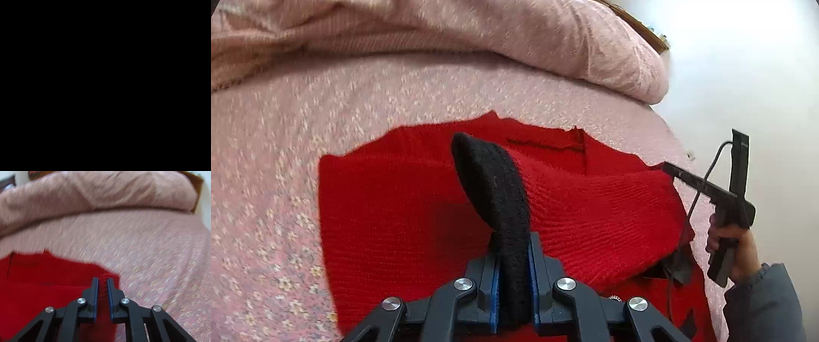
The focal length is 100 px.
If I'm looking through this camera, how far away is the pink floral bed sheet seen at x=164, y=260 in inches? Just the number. 7.5
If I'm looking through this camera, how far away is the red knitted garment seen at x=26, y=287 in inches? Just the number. 5.9
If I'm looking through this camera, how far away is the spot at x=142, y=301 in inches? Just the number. 5.8
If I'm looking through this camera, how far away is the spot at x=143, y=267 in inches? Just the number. 7.4
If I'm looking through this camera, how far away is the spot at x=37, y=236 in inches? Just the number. 10.8
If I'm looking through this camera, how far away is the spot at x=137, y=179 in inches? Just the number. 10.7
